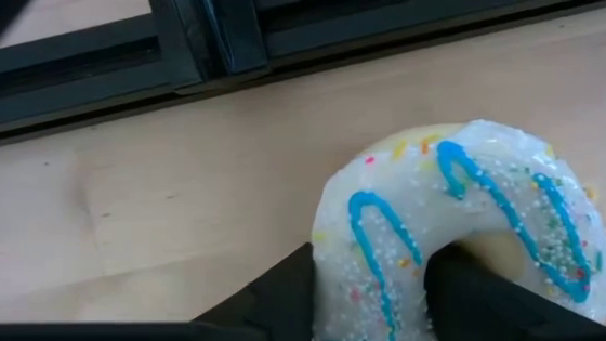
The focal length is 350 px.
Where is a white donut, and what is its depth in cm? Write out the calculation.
Location: (471, 184)
Edges: (316, 308), (584, 191)
Size in the image = sqrt((584 - 316)^2 + (308 - 191)^2) = 292 px
True size: about 7.1 cm
Distance = focal length * true size / size in the image = 350 * 7.1 / 292 = 8.5 cm
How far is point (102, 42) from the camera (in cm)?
9.5
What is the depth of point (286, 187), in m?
0.11
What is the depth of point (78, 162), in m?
0.12
